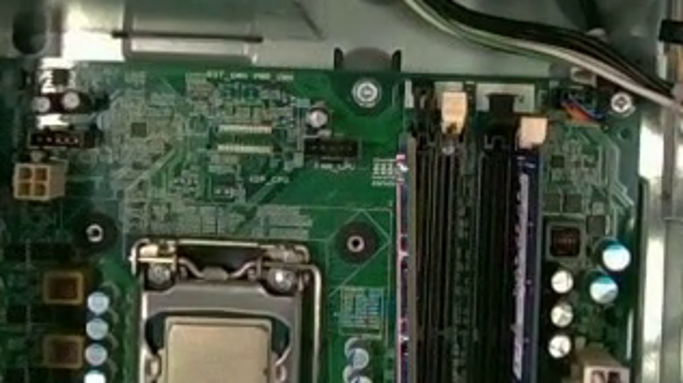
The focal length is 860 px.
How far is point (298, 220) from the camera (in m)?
0.244
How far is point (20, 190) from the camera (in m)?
0.235
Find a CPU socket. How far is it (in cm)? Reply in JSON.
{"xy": [220, 379], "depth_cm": 23.8}
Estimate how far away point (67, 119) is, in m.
0.245
